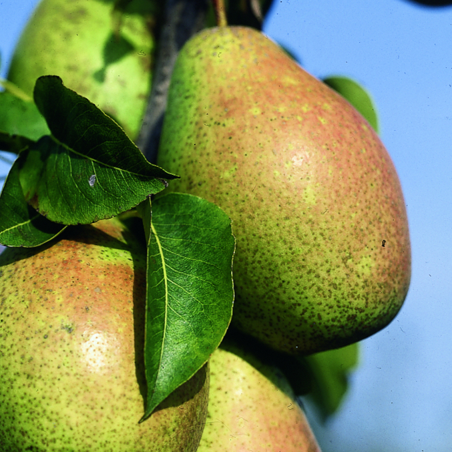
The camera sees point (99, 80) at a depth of 346 millimeters.
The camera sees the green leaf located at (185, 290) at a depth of 259 millimeters.
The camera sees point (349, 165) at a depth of 283 millimeters.
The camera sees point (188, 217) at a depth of 269 millimeters.
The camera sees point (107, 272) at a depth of 266 millimeters.
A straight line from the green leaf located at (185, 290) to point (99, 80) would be 117 millimeters long.
